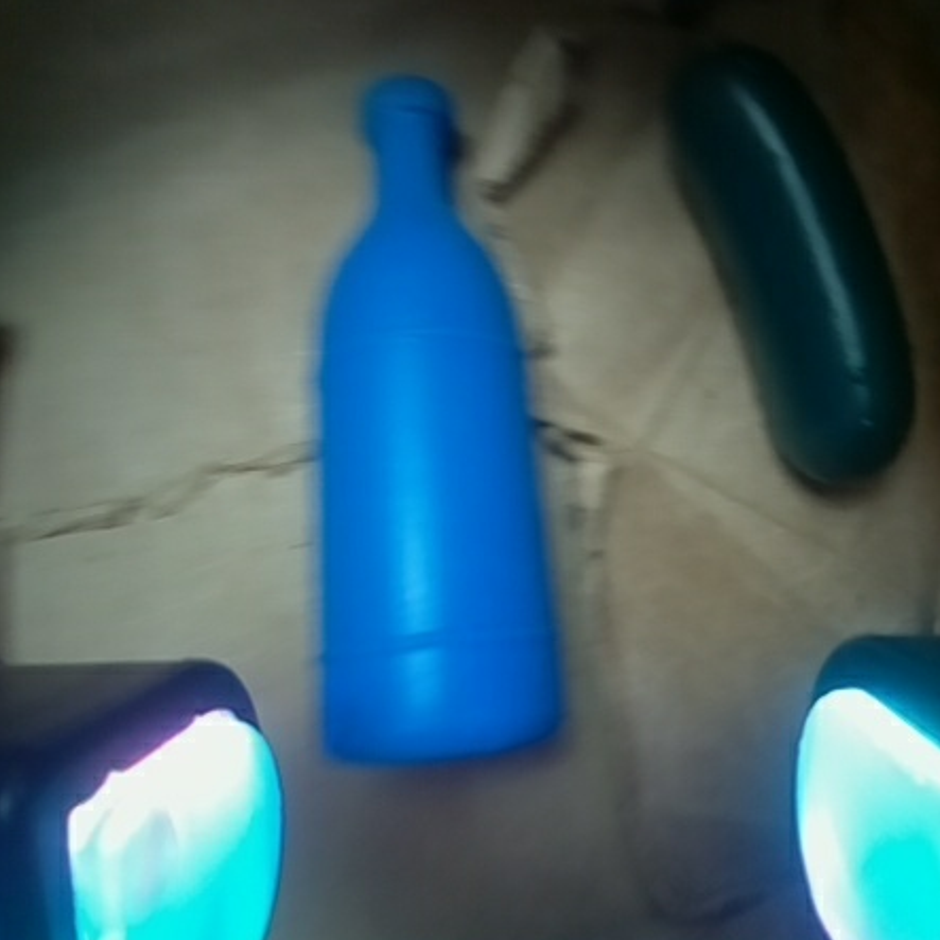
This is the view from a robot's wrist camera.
Question: I'm wondering whether the blue bottle is less wide than 6.3 cm. Write 1 for yes and 0 for no.
Answer: 1

